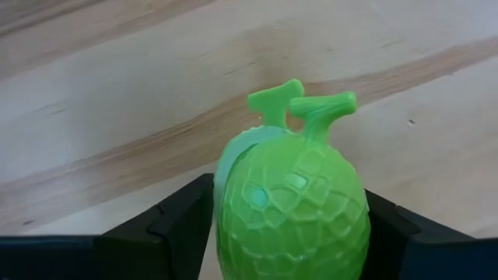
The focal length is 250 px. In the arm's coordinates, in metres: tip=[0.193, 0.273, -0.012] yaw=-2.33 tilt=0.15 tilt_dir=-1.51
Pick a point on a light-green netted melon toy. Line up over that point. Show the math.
Light-green netted melon toy: at (292, 210)
Where the gripper would land: (274, 186)
Gap right in the picture ≈ -0.004 m
Gap up in the picture ≈ 0.013 m, after correcting for the viewing angle (in raw pixels, the point is below the landing spot)
Picture right, in the arm's axes = (cos(yaw), sin(yaw)) = (cos(-2.33), sin(-2.33)) = (-0.688, -0.725)
Picture up, in the arm's axes = (-sin(yaw), cos(yaw)) = (0.725, -0.688)
Move = gap right × picture right + gap up × picture up = -0.004 × (-0.688, -0.725) + 0.013 × (0.725, -0.688) = (0.012, -0.006) m
Goal = tip + move = (0.193, 0.273) + (0.012, -0.006) = (0.205, 0.267) m
Length of the move = √(0.012² + (-0.006)²) = 0.013 m
Lined up before the move (within 0.02 m)? 0.013 < 0.02, so yes
